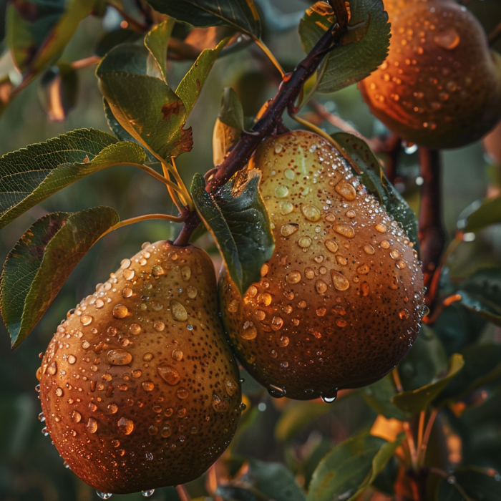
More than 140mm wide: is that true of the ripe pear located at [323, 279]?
No.
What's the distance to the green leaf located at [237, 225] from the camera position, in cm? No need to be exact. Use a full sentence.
Looking through the camera, the green leaf located at [237, 225] is about 25cm away.
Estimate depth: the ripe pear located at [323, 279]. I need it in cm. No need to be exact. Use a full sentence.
The camera is separated from the ripe pear located at [323, 279] by 26cm.
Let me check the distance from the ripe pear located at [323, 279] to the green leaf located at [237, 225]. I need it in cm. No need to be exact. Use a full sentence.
The straight-line distance between the ripe pear located at [323, 279] and the green leaf located at [237, 225] is 4cm.
